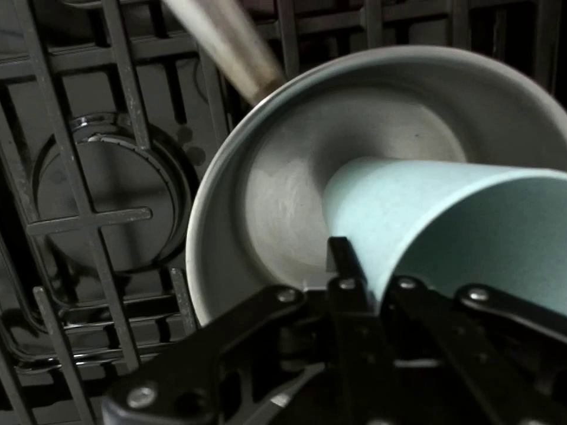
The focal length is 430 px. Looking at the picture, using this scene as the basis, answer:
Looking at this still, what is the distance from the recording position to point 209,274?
0.703 feet

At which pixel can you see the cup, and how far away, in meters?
(378, 203), 0.168 meters

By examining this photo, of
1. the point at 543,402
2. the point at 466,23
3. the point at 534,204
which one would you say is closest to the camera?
the point at 543,402

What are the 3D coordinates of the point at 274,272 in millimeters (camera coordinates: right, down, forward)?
(-6, 41, 295)

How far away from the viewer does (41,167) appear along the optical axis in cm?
30.6

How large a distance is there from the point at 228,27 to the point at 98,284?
0.25 metres

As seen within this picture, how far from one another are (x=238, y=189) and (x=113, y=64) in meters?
0.11

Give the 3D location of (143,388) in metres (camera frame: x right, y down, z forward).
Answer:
(-0.028, 0.035, 0.085)

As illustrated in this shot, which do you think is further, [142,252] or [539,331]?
[142,252]

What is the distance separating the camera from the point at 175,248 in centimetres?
33.7

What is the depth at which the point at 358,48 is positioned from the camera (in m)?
0.27

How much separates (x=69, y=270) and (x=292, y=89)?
25.7 cm

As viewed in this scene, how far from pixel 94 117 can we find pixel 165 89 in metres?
0.06

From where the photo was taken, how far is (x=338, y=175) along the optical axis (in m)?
0.27

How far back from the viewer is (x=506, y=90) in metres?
0.19

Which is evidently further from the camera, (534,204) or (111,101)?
(111,101)

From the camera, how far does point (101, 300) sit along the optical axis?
352 mm

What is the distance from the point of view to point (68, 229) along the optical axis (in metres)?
0.30
